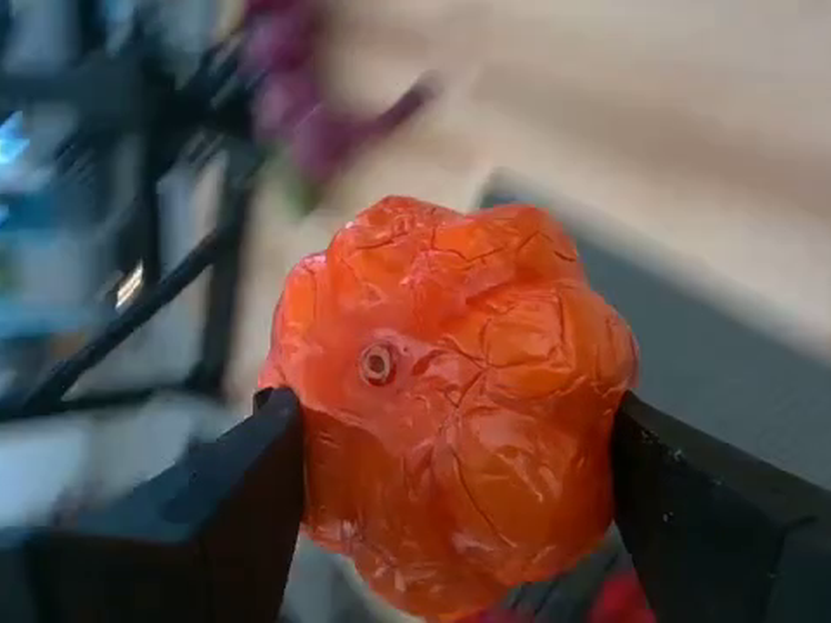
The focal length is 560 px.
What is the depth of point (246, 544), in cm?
7.0
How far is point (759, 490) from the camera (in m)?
0.066
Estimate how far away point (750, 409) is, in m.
0.275
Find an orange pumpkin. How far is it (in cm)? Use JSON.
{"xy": [454, 353], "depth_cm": 9.0}
